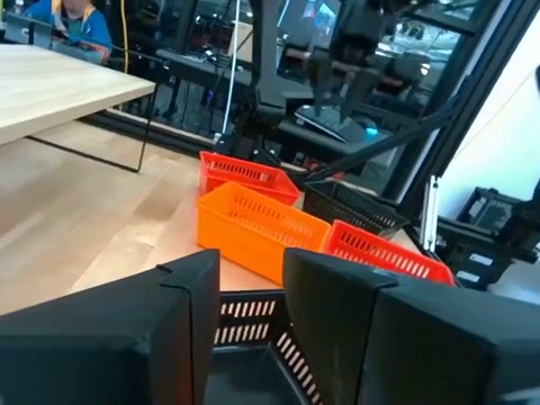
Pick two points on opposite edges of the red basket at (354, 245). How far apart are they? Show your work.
Actual span ≈ 15.6 cm
Opposite edges: (330, 235), (452, 276)
Span in the image = sqrt((452 - 330)^2 + (276 - 235)^2) = 129 px
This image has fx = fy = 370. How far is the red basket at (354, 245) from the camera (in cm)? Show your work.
Depth = focal length * actual span / span in the image = 370 * 15.6 / 129 = 44.7 cm
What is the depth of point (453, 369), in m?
0.044
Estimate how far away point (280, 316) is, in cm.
32.2
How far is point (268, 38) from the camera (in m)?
0.701
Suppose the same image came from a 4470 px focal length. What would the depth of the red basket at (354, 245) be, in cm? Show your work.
Depth = focal length * actual span / span in the image = 4470 * 15.6 / 129 = 540.6 cm
